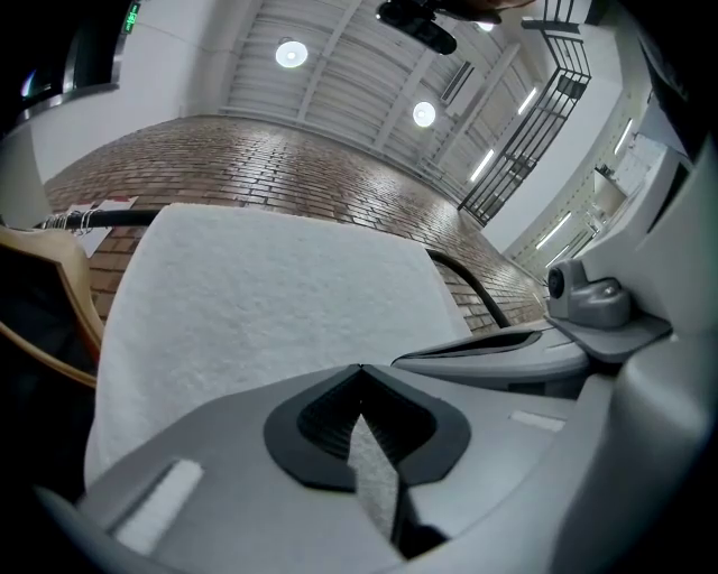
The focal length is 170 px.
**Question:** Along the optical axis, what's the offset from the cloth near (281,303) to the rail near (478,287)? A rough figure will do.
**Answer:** The gap is 0.22 m.

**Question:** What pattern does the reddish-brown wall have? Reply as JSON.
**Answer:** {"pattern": "brick"}

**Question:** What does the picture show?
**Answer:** A white, fluffy cloth hangs over a black bar in a room with a brick wall, a pale ceiling and bright lights, seen from a grey gripper.

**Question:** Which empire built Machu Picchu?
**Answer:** The Inca Empire

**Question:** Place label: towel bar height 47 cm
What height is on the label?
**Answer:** 47 cm

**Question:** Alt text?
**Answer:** A fisheye view past a grey gripper shows a white towel hanging on a dark bar in front of a brick wall.

